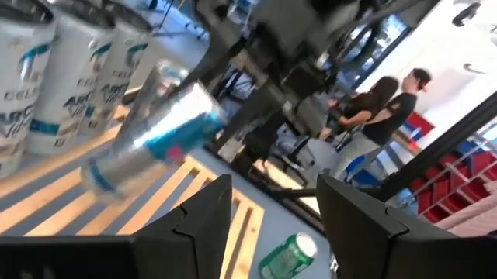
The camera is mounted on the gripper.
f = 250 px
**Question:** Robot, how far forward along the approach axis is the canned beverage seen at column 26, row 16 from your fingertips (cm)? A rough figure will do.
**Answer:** Something like 8cm.

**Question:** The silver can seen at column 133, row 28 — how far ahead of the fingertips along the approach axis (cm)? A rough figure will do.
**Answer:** It's 18cm.

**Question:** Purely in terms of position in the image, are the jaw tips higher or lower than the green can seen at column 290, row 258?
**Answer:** The jaw tips are higher in the image.

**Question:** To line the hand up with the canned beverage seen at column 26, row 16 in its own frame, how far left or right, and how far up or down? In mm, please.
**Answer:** In the gripper frame, pointing the fingers straight at the canned beverage seen at column 26, row 16 calls for a shift of 151mm to the left and 76mm up.

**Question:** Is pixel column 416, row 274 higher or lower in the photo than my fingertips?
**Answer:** In the photo, pixel column 416, row 274 appears lower than the fingertips.

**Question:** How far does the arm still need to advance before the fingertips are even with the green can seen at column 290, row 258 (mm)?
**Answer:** 282mm more.

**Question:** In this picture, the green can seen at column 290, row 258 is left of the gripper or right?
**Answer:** Right, as far as I can tell.

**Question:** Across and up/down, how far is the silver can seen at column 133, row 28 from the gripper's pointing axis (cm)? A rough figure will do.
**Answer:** The sideways and vertical offset from the gripper's axis to the silver can seen at column 133, row 28 is 13cm to the left and 8cm up.

